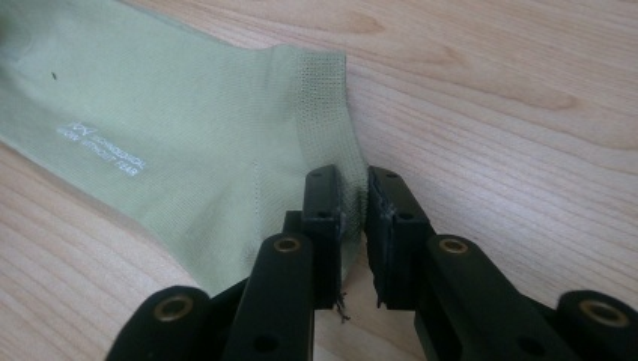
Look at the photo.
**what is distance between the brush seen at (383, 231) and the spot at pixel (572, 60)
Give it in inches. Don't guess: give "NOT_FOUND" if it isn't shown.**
NOT_FOUND

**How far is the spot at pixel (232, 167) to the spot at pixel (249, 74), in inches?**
~1.5 in

